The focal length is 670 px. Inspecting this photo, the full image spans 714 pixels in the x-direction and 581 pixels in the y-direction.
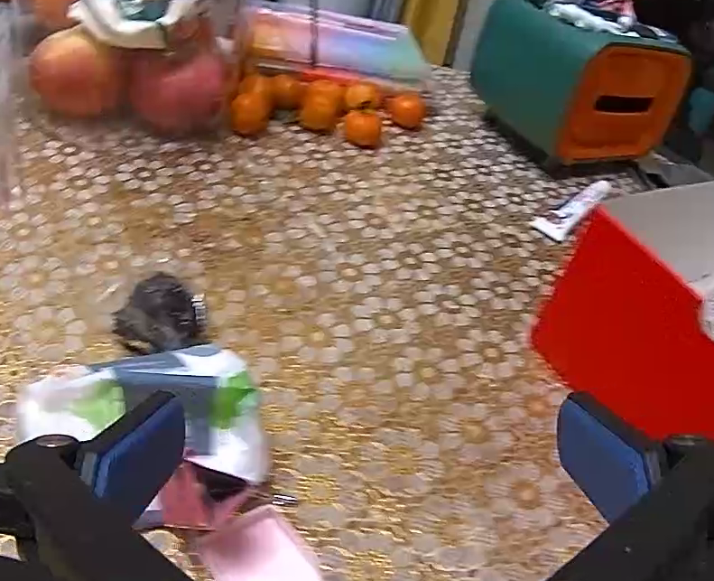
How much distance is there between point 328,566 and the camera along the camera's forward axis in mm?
287

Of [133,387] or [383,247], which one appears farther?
[383,247]

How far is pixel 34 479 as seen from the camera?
0.085 meters

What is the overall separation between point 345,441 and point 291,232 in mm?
174

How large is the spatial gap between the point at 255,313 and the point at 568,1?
448 mm

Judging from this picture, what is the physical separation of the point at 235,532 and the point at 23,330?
166mm

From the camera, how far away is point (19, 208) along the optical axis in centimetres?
41.7

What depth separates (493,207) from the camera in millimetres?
558

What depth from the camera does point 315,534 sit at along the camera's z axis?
0.298 m

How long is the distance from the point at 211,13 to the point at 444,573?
0.431 metres

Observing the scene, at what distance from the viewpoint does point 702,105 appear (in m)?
2.424

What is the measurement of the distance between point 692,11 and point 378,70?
6.798ft

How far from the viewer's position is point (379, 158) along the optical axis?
57.6 cm

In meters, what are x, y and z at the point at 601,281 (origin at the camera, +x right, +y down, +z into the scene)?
(0.141, -0.004, 0.373)

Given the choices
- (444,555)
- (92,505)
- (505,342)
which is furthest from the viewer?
(505,342)

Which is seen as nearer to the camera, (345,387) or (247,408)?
(247,408)

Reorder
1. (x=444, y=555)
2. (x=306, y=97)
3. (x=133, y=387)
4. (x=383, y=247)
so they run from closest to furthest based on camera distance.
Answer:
(x=133, y=387) → (x=444, y=555) → (x=383, y=247) → (x=306, y=97)

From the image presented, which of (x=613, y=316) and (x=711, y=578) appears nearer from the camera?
(x=711, y=578)

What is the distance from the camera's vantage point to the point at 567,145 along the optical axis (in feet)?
1.951

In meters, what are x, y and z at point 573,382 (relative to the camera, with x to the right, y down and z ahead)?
(0.135, 0.059, 0.407)

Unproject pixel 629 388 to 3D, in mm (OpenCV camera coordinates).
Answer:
(157, 58, 367)

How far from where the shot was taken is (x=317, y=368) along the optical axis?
1.242 feet

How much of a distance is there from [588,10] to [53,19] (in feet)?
1.656
